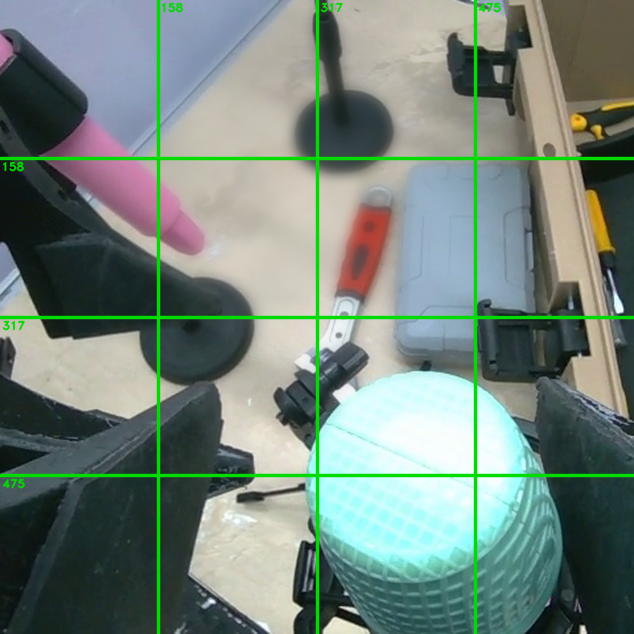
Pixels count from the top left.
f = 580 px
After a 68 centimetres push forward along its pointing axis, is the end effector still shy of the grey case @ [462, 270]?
No
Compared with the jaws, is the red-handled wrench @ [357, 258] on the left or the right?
Left
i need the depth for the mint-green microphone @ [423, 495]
Approximately 10.5 centimetres
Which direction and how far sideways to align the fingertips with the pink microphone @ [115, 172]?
Left by 14.2 centimetres
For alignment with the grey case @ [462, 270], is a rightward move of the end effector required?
Yes
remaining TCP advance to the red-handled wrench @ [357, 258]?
Approximately 34.9 centimetres
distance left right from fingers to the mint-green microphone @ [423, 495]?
Right by 1.0 centimetres
